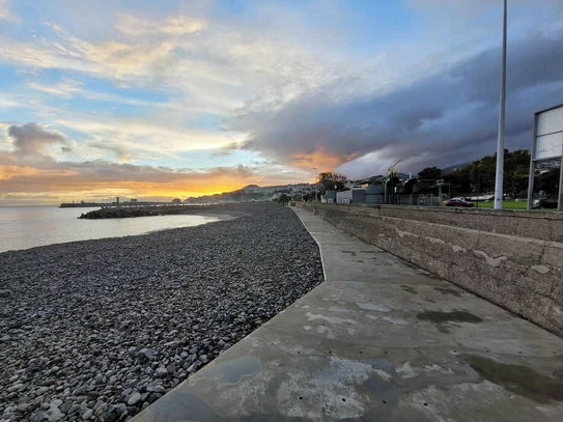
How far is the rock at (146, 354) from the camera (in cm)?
345.5
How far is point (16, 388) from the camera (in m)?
3.04
